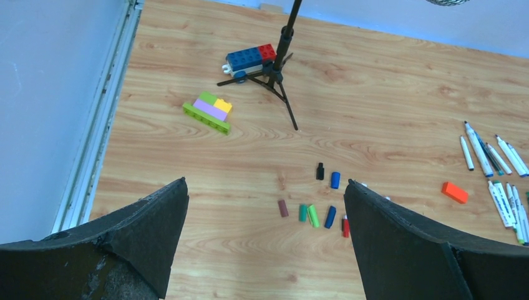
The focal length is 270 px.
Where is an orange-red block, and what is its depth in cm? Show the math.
Location: (452, 190)
Edges: (443, 185), (466, 199)
Size in the image = sqrt((466 - 443)^2 + (199 - 185)^2) = 27 px
True size: about 5.7 cm
Depth = focal length * true size / size in the image = 270 * 5.7 / 27 = 57.0 cm
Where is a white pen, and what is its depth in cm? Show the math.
Location: (481, 159)
Edges: (465, 121), (490, 176)
Size in the image = sqrt((490 - 465)^2 + (176 - 121)^2) = 60 px
True size: about 13.8 cm
Depth = focal length * true size / size in the image = 270 * 13.8 / 60 = 62.1 cm
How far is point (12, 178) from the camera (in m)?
0.366
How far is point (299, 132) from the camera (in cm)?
55.9
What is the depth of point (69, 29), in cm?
44.3
